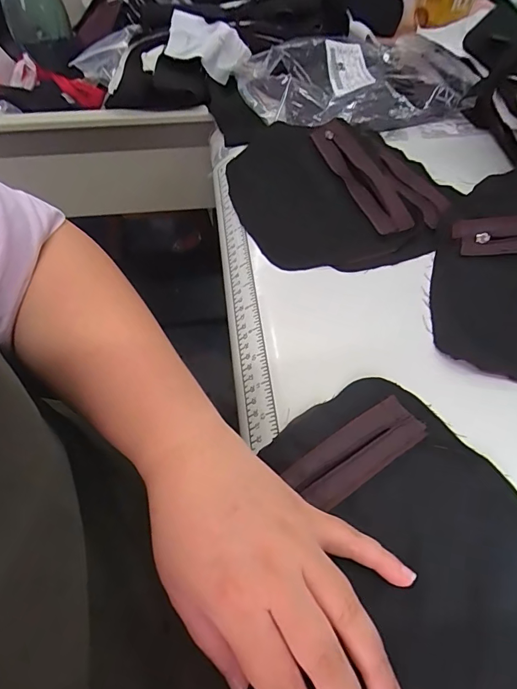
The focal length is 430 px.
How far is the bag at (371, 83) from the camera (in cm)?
52.1
